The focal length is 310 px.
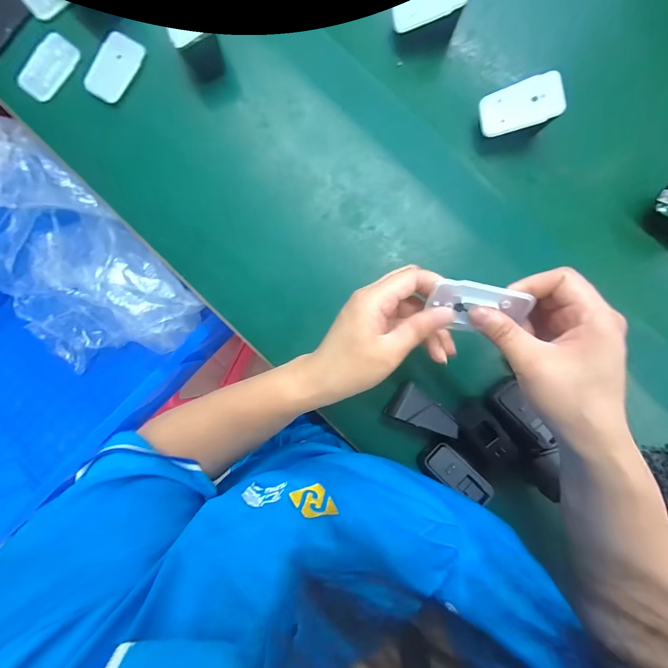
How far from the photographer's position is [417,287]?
21.7cm

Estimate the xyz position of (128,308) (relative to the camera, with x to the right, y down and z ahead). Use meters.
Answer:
(-0.209, -0.026, 0.315)

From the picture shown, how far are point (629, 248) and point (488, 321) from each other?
255 millimetres

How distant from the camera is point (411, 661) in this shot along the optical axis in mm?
142

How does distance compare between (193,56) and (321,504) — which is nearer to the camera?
(321,504)

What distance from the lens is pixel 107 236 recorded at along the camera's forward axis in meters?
0.338

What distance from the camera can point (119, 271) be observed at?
0.318 m

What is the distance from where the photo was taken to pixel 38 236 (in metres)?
0.443

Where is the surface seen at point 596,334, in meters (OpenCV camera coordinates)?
(0.154, 0.000, 0.182)

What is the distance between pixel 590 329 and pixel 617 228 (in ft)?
0.806

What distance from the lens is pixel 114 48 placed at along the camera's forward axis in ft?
1.092

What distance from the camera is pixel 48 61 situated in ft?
1.100

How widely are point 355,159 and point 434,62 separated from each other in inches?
5.87

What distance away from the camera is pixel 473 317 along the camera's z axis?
22.1cm

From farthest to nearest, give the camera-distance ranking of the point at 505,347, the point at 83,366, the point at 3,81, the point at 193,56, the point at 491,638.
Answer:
1. the point at 83,366
2. the point at 3,81
3. the point at 193,56
4. the point at 505,347
5. the point at 491,638

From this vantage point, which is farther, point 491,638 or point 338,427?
point 338,427

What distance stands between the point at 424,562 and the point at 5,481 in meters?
0.757

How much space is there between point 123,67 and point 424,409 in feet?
1.564

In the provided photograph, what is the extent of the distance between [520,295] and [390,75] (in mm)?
289

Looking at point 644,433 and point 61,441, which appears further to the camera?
point 61,441

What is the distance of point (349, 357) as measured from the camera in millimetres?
204

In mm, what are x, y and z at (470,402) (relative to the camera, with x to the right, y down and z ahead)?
(139, 70, 315)

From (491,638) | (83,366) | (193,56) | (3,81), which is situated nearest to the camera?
(491,638)
